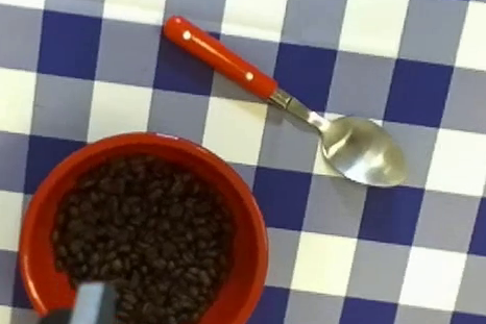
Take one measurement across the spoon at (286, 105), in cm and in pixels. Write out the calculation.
Actual span ≈ 19.3 cm
Endpoints: (163, 32), (404, 176)
Span in pixels = sqrt((404 - 163)^2 + (176 - 32)^2) = 281 px
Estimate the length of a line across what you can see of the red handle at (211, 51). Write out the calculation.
Actual span ≈ 8.5 cm
Endpoints: (166, 21), (271, 92)
Span in pixels = sqrt((271 - 166)^2 + (92 - 21)^2) = 127 px
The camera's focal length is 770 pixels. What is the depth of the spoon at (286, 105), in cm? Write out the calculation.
Depth = focal length * actual span / span in pixels = 770 * 19.3 / 281 = 52.9 cm
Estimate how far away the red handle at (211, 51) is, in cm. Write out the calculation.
Depth = focal length * actual span / span in pixels = 770 * 8.5 / 127 = 51.5 cm
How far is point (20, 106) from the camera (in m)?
0.535
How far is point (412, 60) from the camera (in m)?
0.523
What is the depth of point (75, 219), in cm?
53.1
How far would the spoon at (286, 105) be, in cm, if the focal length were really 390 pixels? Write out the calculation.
Depth = focal length * actual span / span in pixels = 390 * 19.3 / 281 = 26.8 cm
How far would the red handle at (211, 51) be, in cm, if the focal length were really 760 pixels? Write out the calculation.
Depth = focal length * actual span / span in pixels = 760 * 8.5 / 127 = 50.9 cm
